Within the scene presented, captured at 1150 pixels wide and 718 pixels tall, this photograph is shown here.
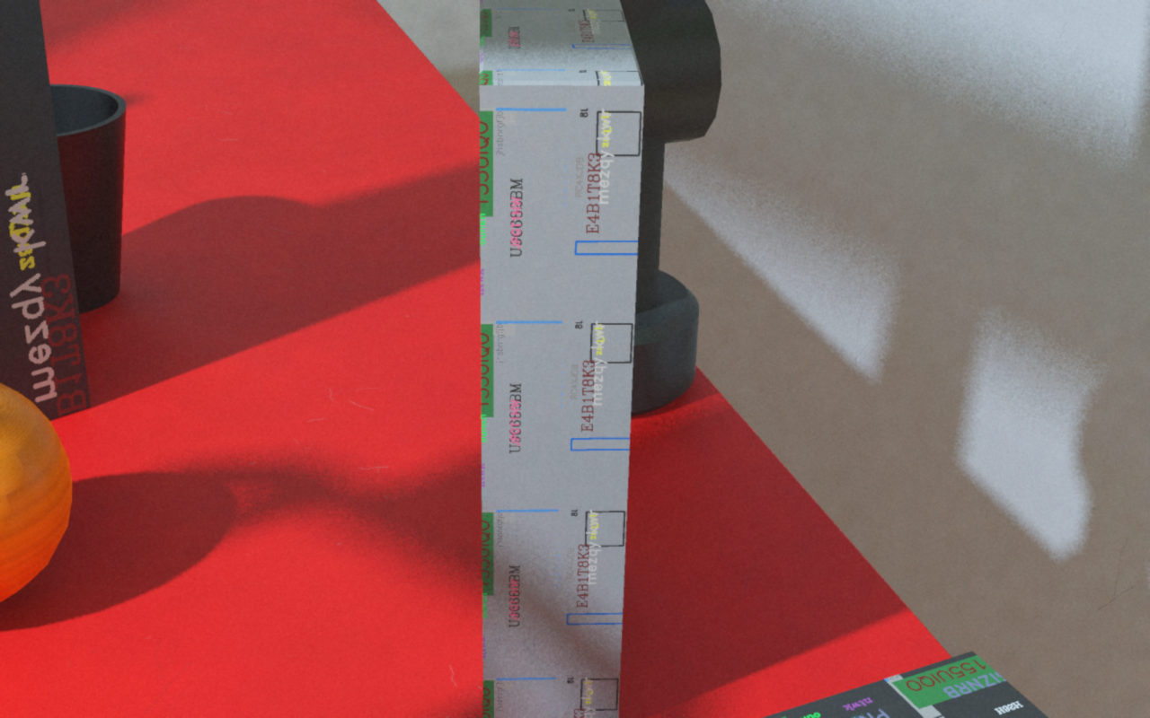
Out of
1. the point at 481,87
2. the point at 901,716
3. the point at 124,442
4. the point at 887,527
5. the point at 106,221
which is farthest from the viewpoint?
the point at 887,527

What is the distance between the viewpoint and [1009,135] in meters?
1.048

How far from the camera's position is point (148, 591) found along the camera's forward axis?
0.499 meters

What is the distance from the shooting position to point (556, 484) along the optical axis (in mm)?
410

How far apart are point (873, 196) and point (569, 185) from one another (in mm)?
887

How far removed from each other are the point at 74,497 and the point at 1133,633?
0.680m

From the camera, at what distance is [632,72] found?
14.59 inches

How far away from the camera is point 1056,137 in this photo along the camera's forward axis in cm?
100.0

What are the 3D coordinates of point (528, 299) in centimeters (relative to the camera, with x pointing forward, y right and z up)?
(38.7, -1.1, 1.4)

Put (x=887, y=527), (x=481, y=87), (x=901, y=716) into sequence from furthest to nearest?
(x=887, y=527), (x=901, y=716), (x=481, y=87)

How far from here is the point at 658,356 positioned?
59.2 centimetres

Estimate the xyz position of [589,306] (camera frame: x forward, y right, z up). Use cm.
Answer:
(38.8, 0.3, 1.2)

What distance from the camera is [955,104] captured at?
110.4 centimetres

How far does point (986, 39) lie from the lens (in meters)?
1.058

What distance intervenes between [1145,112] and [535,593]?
624 mm

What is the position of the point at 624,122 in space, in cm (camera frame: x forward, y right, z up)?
(36.8, 1.1, 5.3)

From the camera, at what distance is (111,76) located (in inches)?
37.59

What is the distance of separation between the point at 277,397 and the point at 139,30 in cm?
51.3

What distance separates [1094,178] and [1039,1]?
0.383 feet

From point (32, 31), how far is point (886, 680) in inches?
13.33

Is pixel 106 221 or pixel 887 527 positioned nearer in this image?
pixel 106 221
